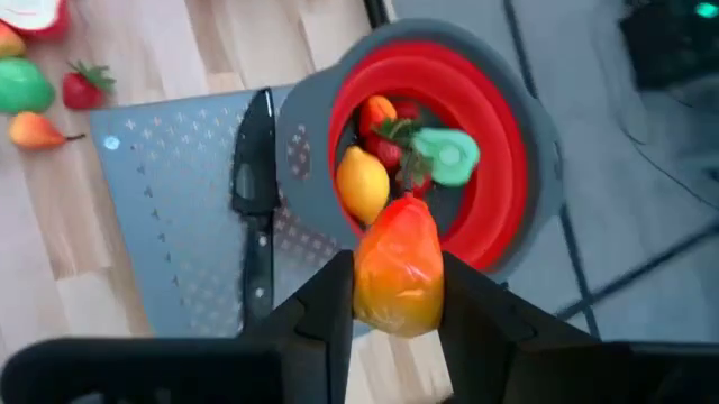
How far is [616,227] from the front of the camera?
2022 millimetres

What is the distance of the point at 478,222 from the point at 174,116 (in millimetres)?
257

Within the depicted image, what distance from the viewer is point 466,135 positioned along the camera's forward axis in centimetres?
32.6

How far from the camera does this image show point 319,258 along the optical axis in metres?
0.293

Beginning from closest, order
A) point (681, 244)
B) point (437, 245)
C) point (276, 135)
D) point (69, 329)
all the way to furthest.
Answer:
point (437, 245), point (276, 135), point (69, 329), point (681, 244)

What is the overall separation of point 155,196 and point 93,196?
151mm

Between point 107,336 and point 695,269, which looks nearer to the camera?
point 107,336

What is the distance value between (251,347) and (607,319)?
2.368 metres

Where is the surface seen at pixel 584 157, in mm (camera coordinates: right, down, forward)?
(1222, -246, 1967)

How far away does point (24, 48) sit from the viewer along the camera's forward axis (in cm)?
32.9

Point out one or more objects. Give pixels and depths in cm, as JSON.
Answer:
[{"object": "red bowl", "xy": [511, 157], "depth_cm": 32.0}, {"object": "orange-red fruit", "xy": [398, 267], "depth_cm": 9.2}]

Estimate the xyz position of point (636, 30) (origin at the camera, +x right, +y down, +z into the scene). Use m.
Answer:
(1.717, -1.069, 2.242)

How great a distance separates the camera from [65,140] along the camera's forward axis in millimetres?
343

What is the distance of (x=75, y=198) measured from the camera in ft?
1.125

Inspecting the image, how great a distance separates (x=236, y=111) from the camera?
280 mm

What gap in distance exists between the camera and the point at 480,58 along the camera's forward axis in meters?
0.288

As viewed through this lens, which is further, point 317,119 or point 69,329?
point 69,329

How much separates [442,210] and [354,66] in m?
0.158
